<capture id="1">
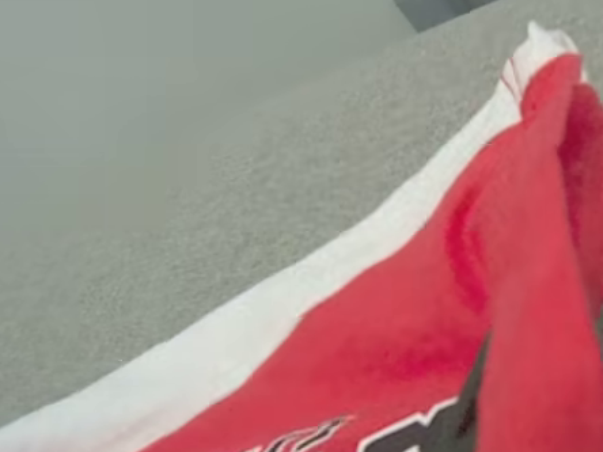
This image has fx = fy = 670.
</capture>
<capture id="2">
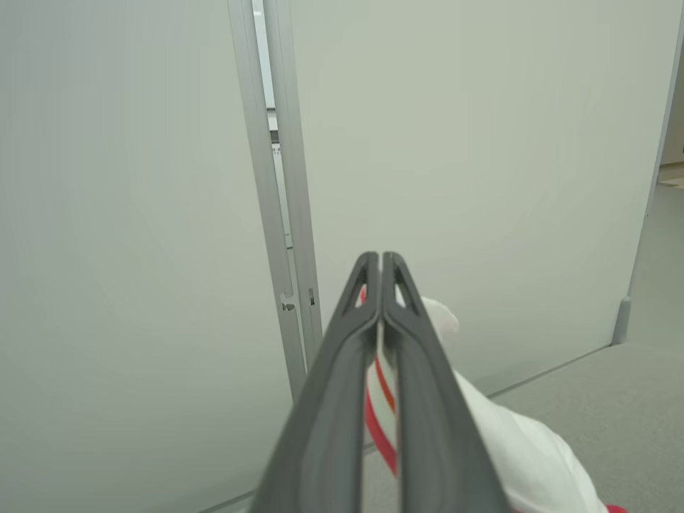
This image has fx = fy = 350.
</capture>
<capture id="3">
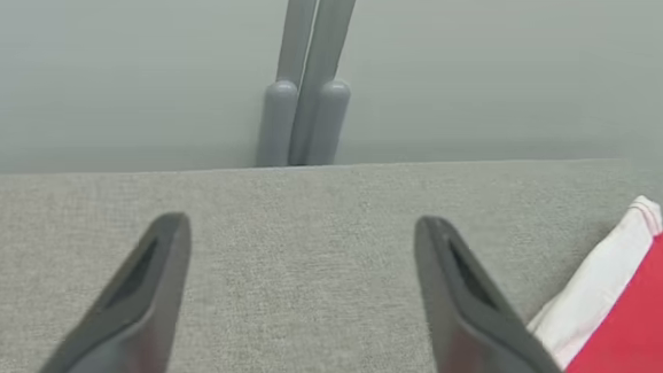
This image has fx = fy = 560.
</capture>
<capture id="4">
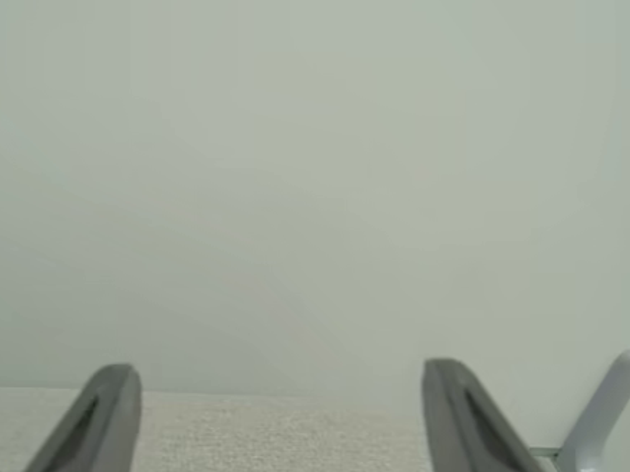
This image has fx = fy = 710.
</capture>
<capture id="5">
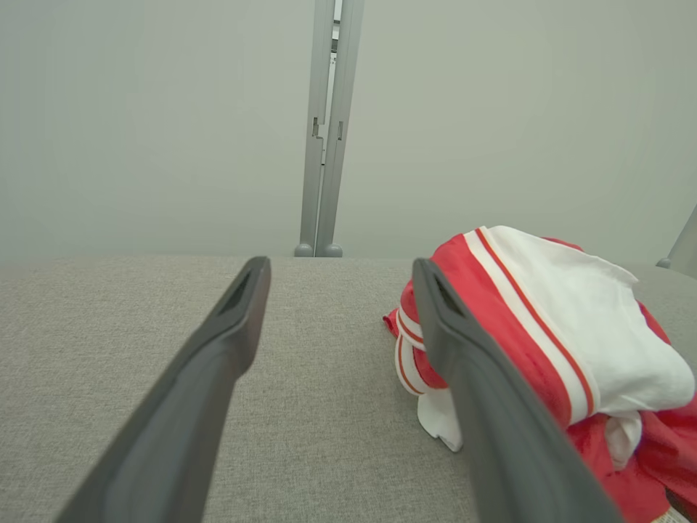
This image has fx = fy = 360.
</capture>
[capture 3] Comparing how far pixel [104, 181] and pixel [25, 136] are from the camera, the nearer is pixel [104, 181].
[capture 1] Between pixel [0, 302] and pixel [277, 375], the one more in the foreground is pixel [277, 375].
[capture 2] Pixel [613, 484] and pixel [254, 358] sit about 0.558 meters from each other.
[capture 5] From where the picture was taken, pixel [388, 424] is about 0.251 meters away.
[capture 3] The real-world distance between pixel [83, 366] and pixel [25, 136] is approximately 0.658 meters.
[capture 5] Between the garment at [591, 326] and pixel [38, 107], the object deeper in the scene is pixel [38, 107].
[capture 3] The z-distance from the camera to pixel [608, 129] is 0.880 meters.
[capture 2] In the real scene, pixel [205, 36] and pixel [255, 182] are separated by 0.209 meters, point to point.
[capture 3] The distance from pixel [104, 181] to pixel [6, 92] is 0.313 meters.
